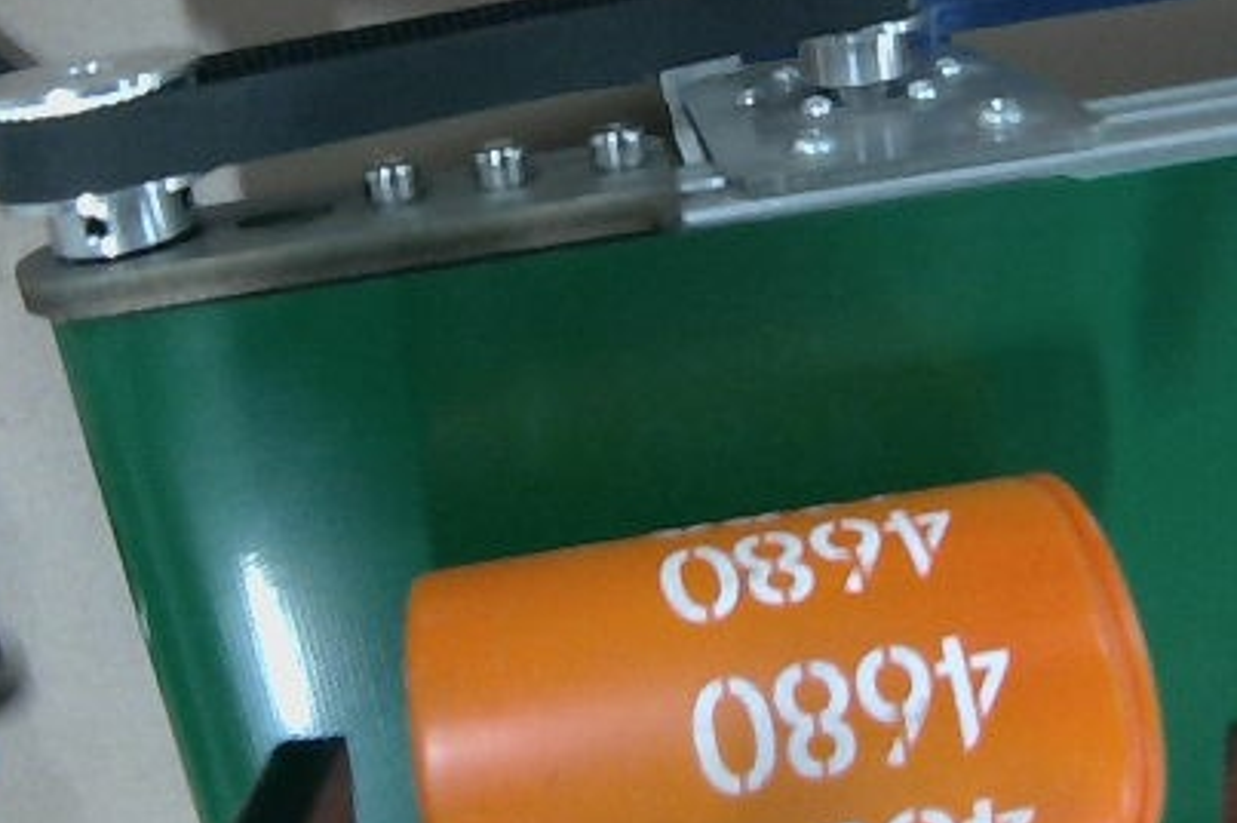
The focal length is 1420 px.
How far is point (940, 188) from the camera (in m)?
0.177
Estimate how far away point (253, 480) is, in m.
0.179
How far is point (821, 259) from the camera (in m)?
0.178
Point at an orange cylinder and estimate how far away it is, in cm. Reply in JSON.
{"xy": [750, 723], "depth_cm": 15.4}
